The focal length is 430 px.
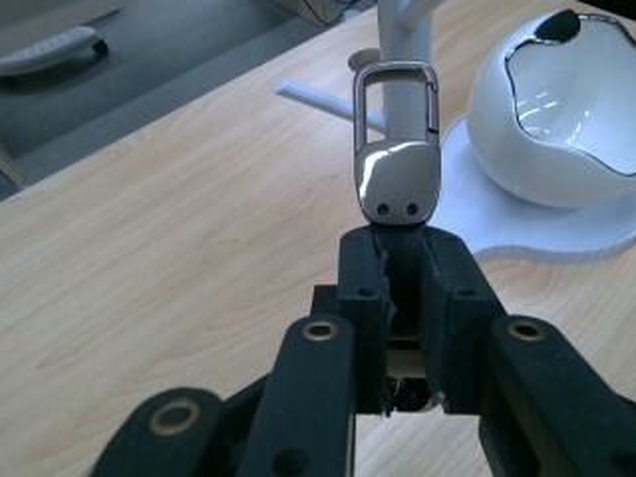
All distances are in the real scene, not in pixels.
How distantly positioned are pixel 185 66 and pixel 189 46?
0.433ft

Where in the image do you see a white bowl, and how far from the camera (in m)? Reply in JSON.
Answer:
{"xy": [581, 110], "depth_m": 0.312}

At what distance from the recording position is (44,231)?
0.377 meters

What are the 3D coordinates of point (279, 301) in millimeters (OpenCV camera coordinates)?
(-26, 44, 305)

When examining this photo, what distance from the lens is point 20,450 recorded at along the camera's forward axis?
27.2 centimetres

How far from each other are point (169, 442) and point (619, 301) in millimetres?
305

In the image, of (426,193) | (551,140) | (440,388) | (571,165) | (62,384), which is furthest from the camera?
(551,140)

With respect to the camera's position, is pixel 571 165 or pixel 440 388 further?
pixel 571 165

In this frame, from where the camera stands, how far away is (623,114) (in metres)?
0.292

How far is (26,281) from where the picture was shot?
348mm

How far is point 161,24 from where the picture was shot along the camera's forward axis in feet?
5.992

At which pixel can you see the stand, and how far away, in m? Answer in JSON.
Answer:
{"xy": [400, 40], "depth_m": 0.151}

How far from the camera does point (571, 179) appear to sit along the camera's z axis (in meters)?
0.247

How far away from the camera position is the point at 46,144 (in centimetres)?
145.8

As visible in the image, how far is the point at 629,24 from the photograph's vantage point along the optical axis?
44.2cm

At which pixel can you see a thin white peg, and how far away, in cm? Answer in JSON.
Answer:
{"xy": [317, 96], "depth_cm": 17.7}

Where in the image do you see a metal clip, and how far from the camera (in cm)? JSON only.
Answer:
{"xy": [400, 150], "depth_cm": 10.7}

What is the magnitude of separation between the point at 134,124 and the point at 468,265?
1556 mm

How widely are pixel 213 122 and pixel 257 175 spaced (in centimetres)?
9.4

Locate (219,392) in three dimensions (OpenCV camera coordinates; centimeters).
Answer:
(-6.0, 9.6, 27.4)

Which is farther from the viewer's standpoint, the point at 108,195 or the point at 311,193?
the point at 108,195
